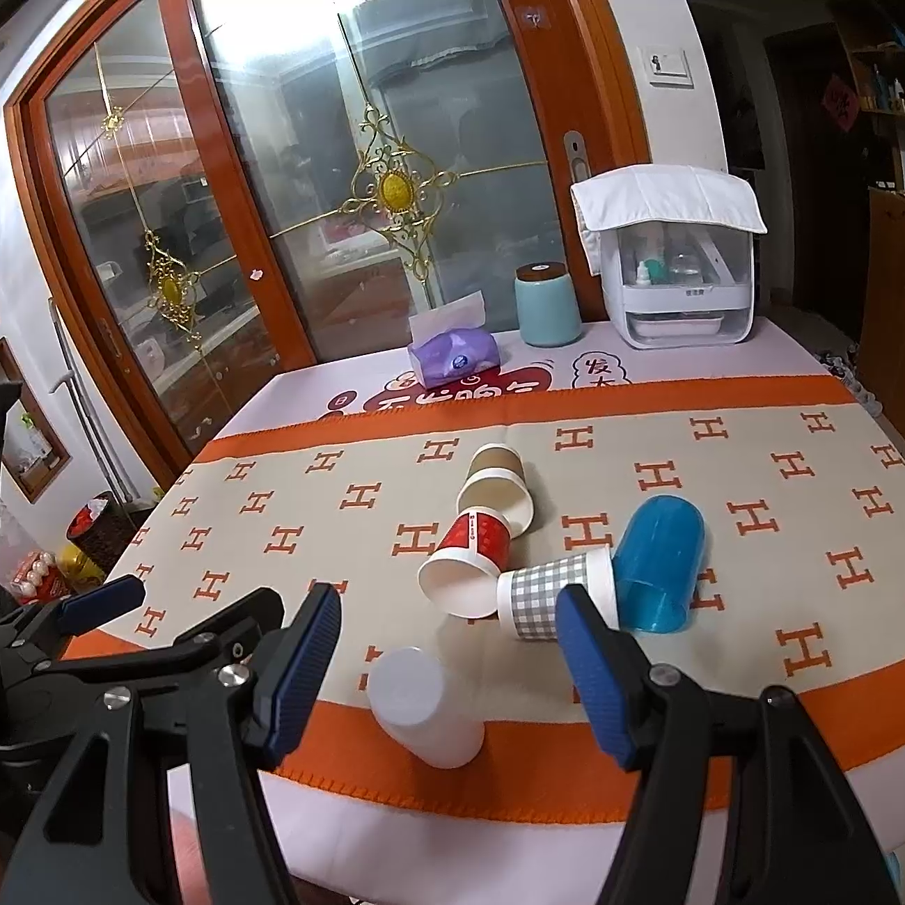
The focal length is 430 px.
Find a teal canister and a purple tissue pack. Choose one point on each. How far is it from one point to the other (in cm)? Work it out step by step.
Teal canister: pixel (548, 312), depth ≈ 66.2 cm
Purple tissue pack: pixel (455, 353), depth ≈ 66.3 cm
Offset in the image plane ≈ 17.4 cm
Depth offset = 66.3 - 66.2 = 0.1 cm
Distance = √(offset in the image plane² + depth offset²) = √(17.4² + 0.1²) = 17.4 cm
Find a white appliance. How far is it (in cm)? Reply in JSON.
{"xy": [664, 230], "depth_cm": 50.7}
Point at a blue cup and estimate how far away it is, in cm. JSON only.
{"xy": [656, 564], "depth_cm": 27.1}
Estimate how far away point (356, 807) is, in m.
0.24
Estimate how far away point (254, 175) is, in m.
0.67
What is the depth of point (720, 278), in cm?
51.0
